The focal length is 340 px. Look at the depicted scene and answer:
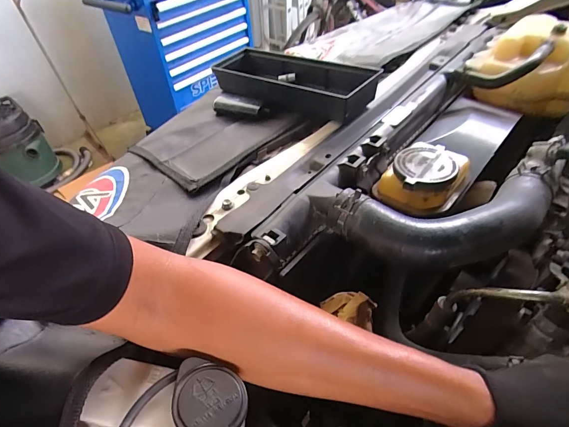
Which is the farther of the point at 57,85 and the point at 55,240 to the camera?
the point at 57,85

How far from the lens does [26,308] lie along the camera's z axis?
194 millimetres

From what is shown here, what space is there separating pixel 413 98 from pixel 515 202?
237 mm

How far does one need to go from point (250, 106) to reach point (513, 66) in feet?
1.272

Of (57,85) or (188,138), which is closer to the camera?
(188,138)

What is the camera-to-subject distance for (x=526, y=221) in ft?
1.101

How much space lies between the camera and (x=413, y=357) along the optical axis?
25.0cm

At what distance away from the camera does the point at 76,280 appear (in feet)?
0.648

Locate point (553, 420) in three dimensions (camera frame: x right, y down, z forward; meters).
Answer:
(0.184, 0.143, 0.240)

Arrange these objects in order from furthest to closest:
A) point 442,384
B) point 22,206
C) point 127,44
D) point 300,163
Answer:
point 127,44 → point 300,163 → point 442,384 → point 22,206

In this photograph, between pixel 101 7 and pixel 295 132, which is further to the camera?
pixel 101 7

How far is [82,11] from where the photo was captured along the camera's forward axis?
1546 mm

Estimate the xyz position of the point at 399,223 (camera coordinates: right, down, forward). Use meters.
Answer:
(0.108, 0.011, 0.334)

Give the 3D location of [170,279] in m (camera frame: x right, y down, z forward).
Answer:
(-0.085, 0.049, 0.247)

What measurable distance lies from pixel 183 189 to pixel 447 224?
30.4 cm

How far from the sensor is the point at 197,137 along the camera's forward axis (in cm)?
51.8

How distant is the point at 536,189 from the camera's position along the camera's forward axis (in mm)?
368

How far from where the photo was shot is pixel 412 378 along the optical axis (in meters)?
0.242

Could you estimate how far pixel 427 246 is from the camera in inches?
12.96

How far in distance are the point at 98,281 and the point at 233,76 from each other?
1.496ft

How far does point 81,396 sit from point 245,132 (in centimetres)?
39.1

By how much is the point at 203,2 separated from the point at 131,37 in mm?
368

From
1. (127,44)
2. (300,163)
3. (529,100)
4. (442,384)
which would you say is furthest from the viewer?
(127,44)
